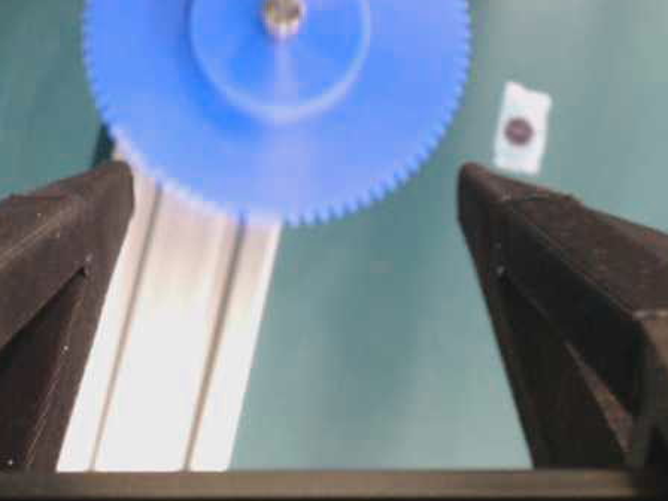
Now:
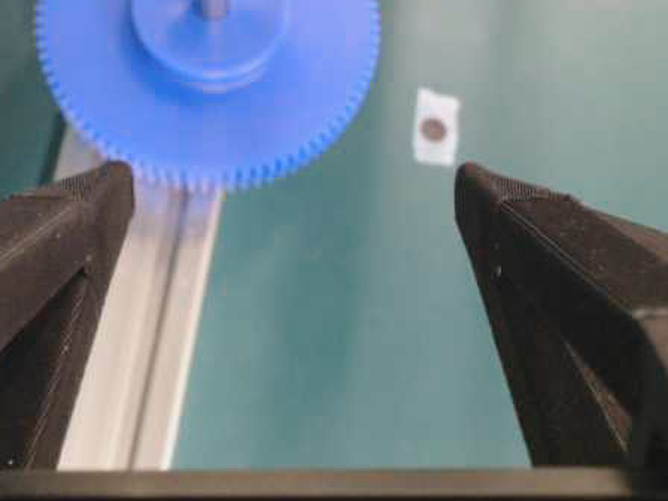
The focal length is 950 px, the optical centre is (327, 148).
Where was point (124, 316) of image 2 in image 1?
[177, 335]
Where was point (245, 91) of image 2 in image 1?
[313, 121]
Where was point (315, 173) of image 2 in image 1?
hidden
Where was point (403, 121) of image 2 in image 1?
[485, 120]
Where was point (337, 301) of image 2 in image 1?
[401, 321]
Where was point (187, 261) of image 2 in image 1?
[244, 280]
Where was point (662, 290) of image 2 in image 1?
on the gripper
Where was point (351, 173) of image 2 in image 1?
[424, 179]
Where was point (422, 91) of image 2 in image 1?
[510, 86]
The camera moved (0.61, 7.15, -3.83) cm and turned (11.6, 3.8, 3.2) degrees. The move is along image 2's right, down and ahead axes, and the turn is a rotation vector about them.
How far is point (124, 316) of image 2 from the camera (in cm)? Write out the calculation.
In image 1: (177, 335)
Lens distortion: small
With the camera's turn undone = (177, 335) rotated by (-11.6, -3.8, -3.2) degrees = (117, 561)
Shift in y = 561 - 316 = 245 px
Pixels from centre = 561 - 148 = 413 px
Depth = (focal length × move down - pixels from centre × move ahead) / shift = (950 × 7.15 - 413 × (-3.83)) / 245 = (6792.5 - (-1581.79)) / 245 = 8374.29 / 245 = 34.2 cm
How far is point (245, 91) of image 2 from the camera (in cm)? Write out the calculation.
In image 1: (313, 121)
Lens distortion: small
With the camera's turn undone = (313, 121) rotated by (-11.6, -3.8, -3.2) degrees = (253, 318)
Shift in y = 318 - 91 = 227 px
Pixels from centre = 318 - 148 = 170 px
Depth = (focal length × move down - pixels from centre × move ahead) / shift = (950 × 7.15 - 170 × (-3.83)) / 227 = (6792.5 - (-651.1)) / 227 = 7443.6 / 227 = 32.8 cm
